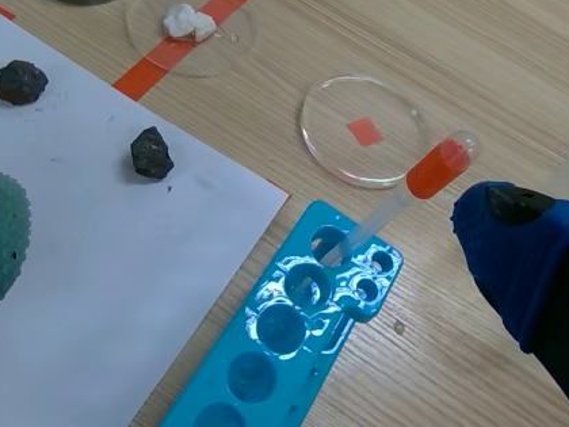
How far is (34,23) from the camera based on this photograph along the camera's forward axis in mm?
345

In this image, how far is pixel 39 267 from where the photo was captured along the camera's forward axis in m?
0.275

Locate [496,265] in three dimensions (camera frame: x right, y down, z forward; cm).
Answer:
(4.1, 1.0, 10.3)

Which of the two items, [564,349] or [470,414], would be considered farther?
[470,414]

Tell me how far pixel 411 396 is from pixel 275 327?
4.51 inches

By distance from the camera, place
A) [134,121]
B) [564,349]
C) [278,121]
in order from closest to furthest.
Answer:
1. [564,349]
2. [134,121]
3. [278,121]

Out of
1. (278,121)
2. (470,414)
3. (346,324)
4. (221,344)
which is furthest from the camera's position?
(278,121)

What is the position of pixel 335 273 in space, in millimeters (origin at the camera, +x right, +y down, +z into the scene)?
(22, 26, 233)

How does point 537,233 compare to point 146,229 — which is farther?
point 146,229

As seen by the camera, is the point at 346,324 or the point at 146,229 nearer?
the point at 346,324

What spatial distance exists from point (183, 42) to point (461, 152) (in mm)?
259

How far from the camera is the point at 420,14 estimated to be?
444 millimetres

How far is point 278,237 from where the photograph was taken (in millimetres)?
316

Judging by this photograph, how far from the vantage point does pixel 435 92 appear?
403 mm

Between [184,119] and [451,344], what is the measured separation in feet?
0.697

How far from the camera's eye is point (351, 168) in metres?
0.350

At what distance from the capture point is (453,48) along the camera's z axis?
433 millimetres

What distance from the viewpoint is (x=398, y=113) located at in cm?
38.4

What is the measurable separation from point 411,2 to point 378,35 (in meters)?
0.060

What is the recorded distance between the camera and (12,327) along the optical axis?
26.0cm

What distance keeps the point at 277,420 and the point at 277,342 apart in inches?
1.17

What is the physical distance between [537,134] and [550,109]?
3.6 cm

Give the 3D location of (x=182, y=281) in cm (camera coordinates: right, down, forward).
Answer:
(-5.5, 3.6, 29.0)
